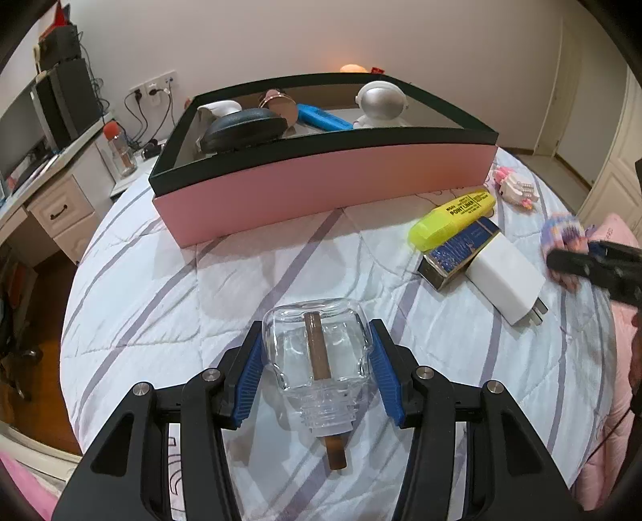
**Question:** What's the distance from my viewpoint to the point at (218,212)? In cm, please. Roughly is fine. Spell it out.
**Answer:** Fifteen centimetres

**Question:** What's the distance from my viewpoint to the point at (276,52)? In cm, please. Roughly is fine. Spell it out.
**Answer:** Eighty-five centimetres

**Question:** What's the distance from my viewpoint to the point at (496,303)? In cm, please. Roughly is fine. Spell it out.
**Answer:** Twelve centimetres

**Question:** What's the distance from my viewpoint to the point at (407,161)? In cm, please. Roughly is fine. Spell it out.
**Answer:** Sixteen centimetres

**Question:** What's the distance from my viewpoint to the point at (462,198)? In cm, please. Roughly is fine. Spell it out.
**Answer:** Seventeen centimetres

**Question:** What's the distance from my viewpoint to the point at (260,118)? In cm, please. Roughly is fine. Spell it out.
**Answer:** Ten centimetres

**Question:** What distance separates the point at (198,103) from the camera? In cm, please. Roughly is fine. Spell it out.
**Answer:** Twenty-five centimetres

